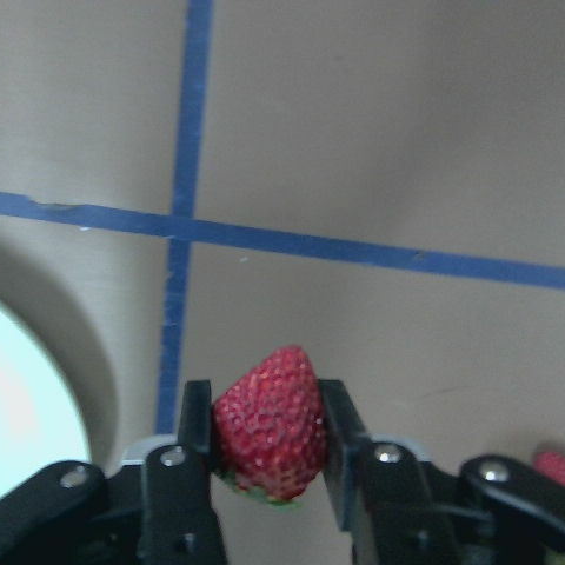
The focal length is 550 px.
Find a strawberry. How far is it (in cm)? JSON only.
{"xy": [267, 417], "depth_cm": 12.7}
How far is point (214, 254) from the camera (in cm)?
23.4
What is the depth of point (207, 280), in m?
0.24
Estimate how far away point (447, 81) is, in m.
0.21
